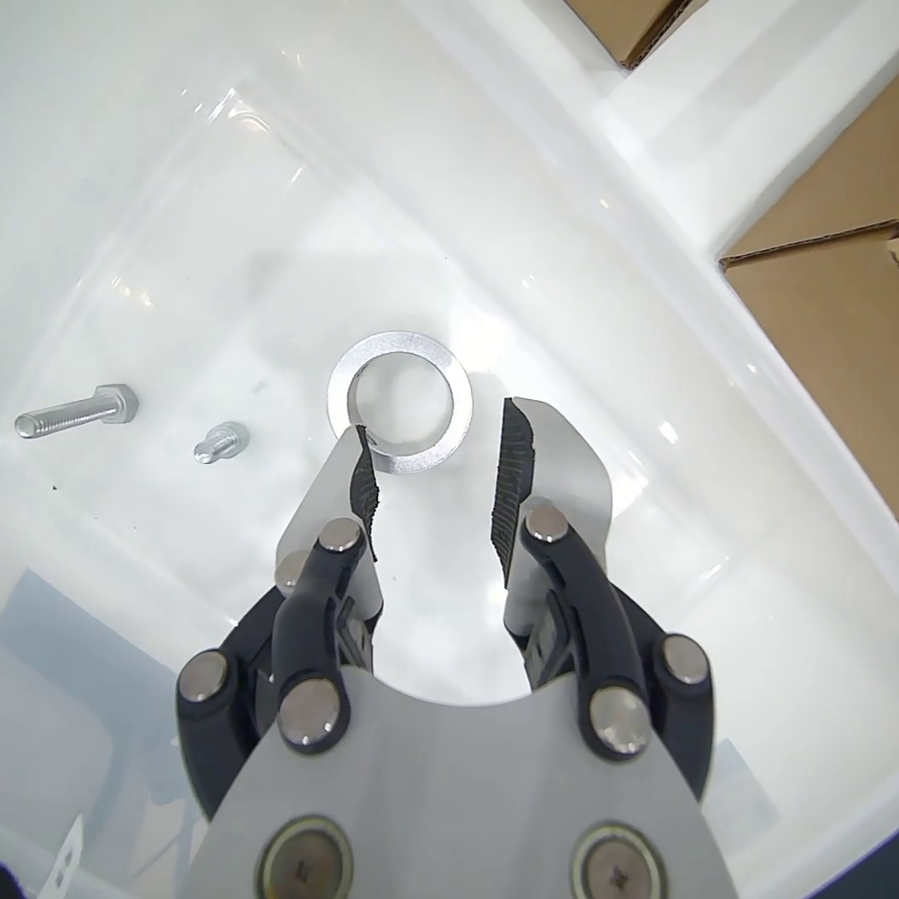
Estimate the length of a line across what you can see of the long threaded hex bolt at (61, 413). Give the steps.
True size: about 3.9 cm
Edge pixels: (15, 421), (137, 400)
Apparent size = sqrt((137 - 15)^2 + (421 - 400)^2) = 124 px
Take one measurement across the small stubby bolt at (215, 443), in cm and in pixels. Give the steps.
True size: about 2.1 cm
Edge pixels: (194, 449), (249, 435)
Apparent size = sqrt((249 - 194)^2 + (449 - 435)^2) = 57 px
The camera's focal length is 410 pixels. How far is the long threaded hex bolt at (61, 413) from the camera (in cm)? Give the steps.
Distance from the camera = focal length * true size / apparent size = 410 * 3.9 / 124 = 12.9 cm
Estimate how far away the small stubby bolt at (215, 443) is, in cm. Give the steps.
Distance from the camera = focal length * true size / apparent size = 410 * 2.1 / 57 = 15.1 cm
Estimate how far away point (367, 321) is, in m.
0.148
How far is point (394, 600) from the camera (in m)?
0.179
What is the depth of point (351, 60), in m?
0.127
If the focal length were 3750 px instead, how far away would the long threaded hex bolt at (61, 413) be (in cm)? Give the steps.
Distance from the camera = focal length * true size / apparent size = 3750 * 3.9 / 124 = 117.9 cm
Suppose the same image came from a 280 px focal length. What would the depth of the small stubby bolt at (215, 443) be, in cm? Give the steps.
Distance from the camera = focal length * true size / apparent size = 280 * 2.1 / 57 = 10.3 cm
